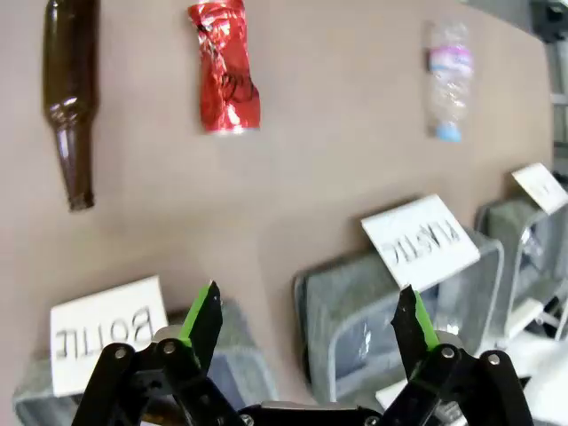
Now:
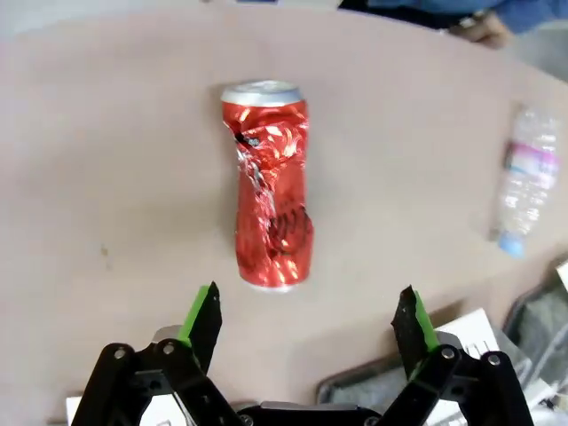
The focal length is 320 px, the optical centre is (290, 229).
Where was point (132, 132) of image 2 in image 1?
[118, 47]
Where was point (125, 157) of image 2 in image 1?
[113, 62]
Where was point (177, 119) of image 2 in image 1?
[147, 37]
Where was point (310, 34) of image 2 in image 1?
out of view
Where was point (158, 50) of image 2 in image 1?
out of view
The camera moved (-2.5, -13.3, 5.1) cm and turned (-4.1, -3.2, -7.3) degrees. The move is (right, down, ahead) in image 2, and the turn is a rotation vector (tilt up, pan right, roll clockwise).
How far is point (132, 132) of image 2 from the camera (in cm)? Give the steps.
Same point in image 1: (118, 47)
Lens distortion: too large to triangulate
Depth ≈ 15.9 cm
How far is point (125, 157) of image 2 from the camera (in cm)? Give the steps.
Same point in image 1: (113, 62)
Lens distortion: too large to triangulate
Depth ≈ 16.2 cm
